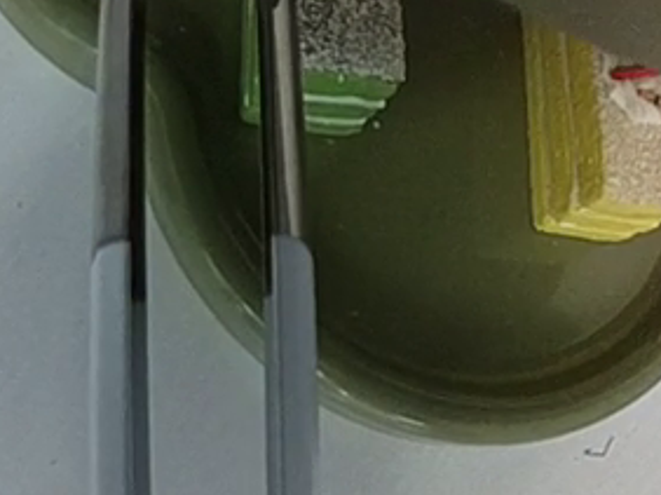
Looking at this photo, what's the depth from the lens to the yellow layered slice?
0.168 metres
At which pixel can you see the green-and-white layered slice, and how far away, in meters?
[329, 38], 0.152 metres
